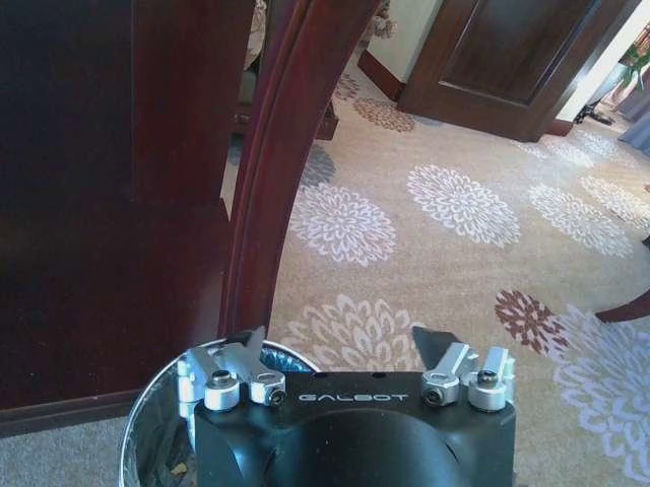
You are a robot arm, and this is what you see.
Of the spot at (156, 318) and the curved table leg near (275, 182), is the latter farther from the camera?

No

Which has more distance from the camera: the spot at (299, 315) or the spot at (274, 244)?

The spot at (299, 315)

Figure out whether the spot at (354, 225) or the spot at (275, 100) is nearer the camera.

The spot at (275, 100)

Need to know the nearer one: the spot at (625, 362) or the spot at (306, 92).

The spot at (306, 92)

